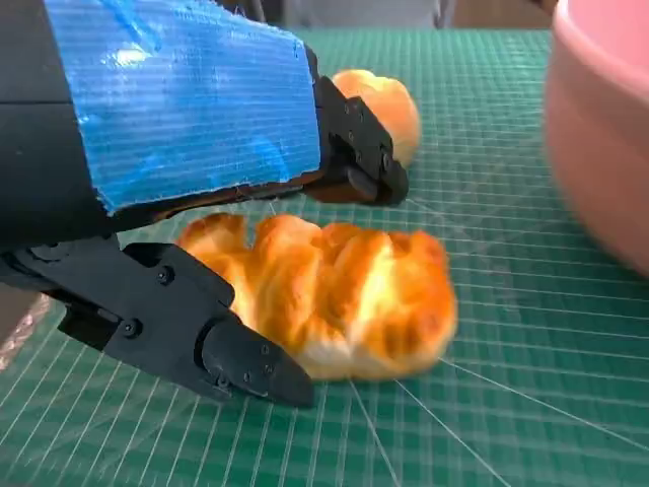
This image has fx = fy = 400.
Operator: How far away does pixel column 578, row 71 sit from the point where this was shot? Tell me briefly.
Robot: It's roughly 13.1 cm from the lens.
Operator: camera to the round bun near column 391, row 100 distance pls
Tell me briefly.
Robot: That's 21.7 cm.
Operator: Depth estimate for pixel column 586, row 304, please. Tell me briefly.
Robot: It's about 17.2 cm away.
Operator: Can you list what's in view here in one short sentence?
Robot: A black gripper with blue tape, two pieces of bread, a green mat and part of a pink container are in view.
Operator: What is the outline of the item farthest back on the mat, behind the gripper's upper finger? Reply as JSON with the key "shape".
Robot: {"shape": "rounded"}
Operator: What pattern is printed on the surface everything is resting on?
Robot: a grid of pale lines
